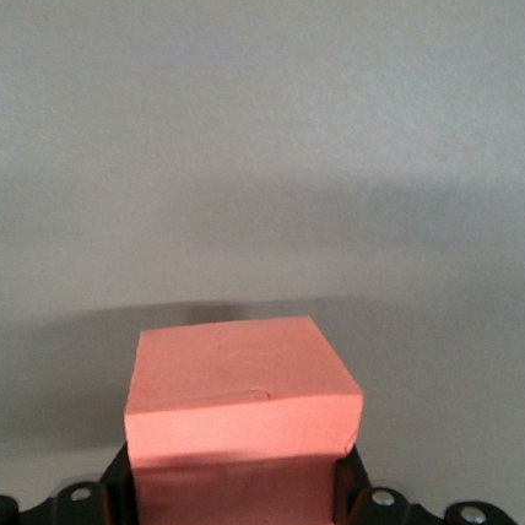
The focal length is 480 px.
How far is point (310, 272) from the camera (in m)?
0.23
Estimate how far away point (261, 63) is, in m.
0.20
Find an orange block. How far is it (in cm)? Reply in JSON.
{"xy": [242, 415], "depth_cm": 12.3}
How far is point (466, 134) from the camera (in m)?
0.23
